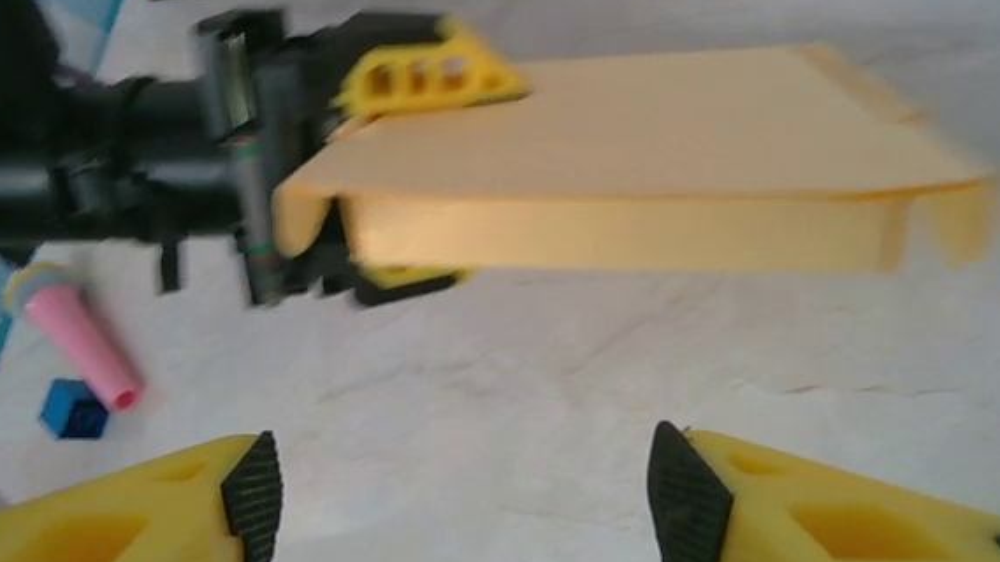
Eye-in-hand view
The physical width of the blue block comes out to 2 inches.
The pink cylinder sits 20 inches from the camera.
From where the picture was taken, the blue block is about 19 inches away.
